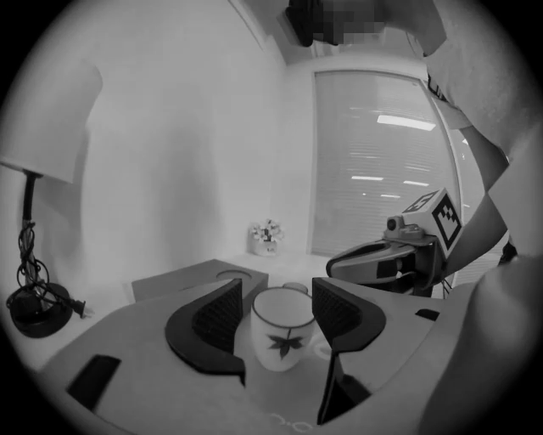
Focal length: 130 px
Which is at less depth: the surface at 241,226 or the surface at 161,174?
surface at 161,174

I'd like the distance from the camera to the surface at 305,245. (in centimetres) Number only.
76.8

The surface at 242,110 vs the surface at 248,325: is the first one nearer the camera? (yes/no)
no

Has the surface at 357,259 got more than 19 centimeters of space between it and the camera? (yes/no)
no

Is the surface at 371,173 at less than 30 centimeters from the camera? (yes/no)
no

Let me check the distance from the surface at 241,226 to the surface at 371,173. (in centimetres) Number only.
80.9

